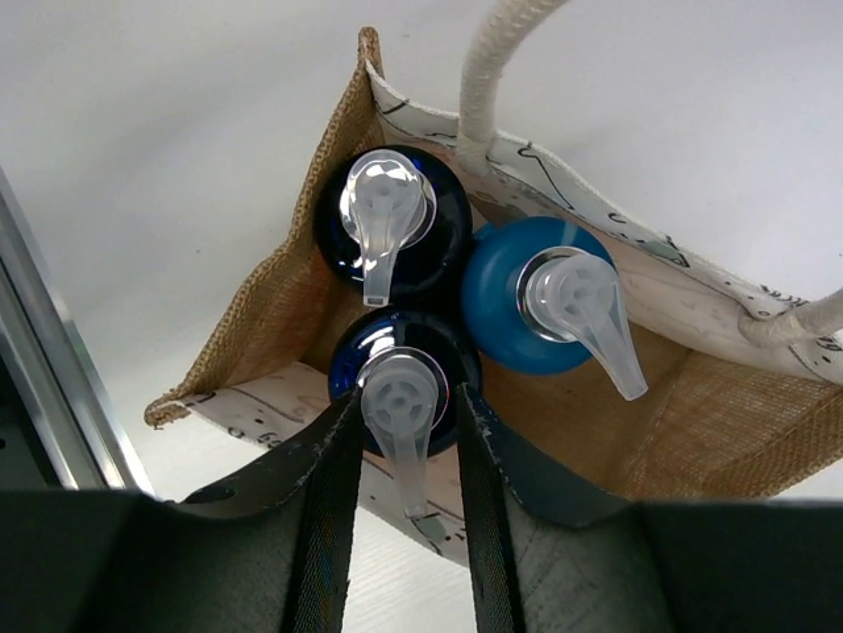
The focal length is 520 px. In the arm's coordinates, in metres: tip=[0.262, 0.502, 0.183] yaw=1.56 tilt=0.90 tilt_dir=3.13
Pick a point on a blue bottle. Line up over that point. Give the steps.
Blue bottle: pixel (543, 300)
Going straight down, the gripper lands at: (408, 391)
Offset right in the picture: about 0.034 m
Offset up in the picture: about 0.025 m
Picture right, in the arm's axes = (cos(yaw), sin(yaw)) = (cos(1.56), sin(1.56)) = (0.011, 1.000)
Picture up, in the arm's axes = (-sin(yaw), cos(yaw)) = (-1.000, 0.011)
Move = offset right * picture right + offset up * picture up = 0.034 * (0.011, 1.000) + 0.025 * (-1.000, 0.011) = (-0.025, 0.034) m
Target = tip + move = (0.262, 0.502) + (-0.025, 0.034) = (0.237, 0.536) m
Length of the move = sqrt((-0.025)^2 + 0.034^2) = 0.042 m
Lined up before moving (within 0.02 m)? 0.042 >= 0.02, so no
